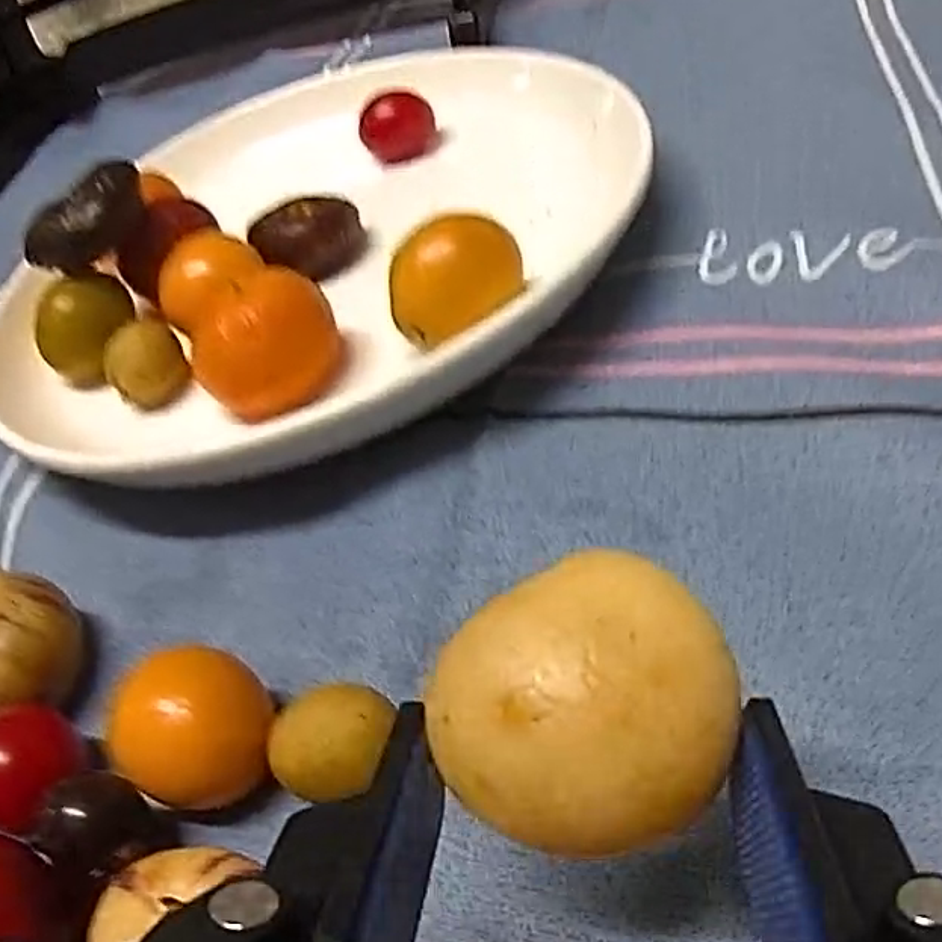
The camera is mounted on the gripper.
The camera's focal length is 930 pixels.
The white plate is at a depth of 341 millimetres.
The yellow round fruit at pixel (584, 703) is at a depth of 98 millimetres.
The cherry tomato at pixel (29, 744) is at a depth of 174 millimetres.
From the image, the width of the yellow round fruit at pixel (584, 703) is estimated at 36 millimetres.
